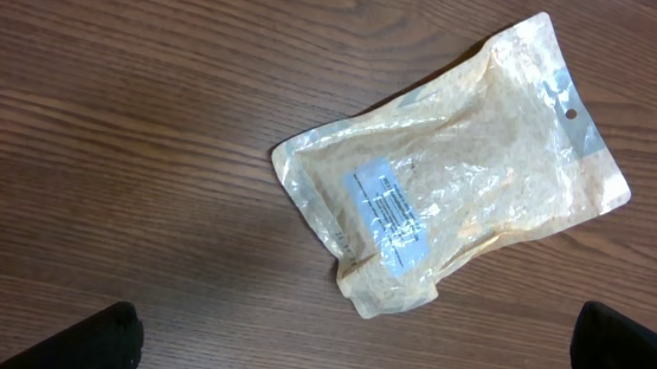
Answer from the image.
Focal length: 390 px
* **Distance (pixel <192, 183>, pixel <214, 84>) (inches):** 2.7
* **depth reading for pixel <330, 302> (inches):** 11.0
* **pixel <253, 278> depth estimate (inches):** 10.5
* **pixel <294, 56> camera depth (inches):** 10.5
